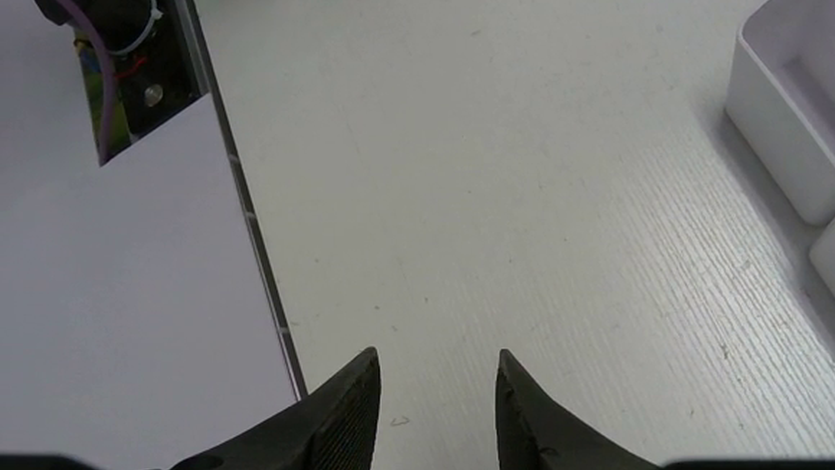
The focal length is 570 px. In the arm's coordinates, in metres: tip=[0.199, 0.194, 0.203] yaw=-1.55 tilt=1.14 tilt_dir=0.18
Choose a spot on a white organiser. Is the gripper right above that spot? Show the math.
White organiser: at (824, 100)
Going straight down, the gripper lands at: (554, 398)
Error right in the picture ≈ 0.153 m
Error up in the picture ≈ 0.159 m
Picture right, in the arm's axes = (cos(yaw), sin(yaw)) = (cos(-1.55), sin(-1.55)) = (0.021, -1.000)
Picture up, in the arm's axes = (-sin(yaw), cos(yaw)) = (1.000, 0.021)
Move = error right × picture right + error up × picture up = 0.153 × (0.021, -1.000) + 0.159 × (1.000, 0.021) = (0.162, -0.150) m
Target = tip + move = (0.199, 0.194) + (0.162, -0.150) = (0.361, 0.044) m
Distance to move = √(0.162² + (-0.150)²) = 0.221 m
Lined up (within 0.02 m)? 0.221 ≥ 0.02, so no
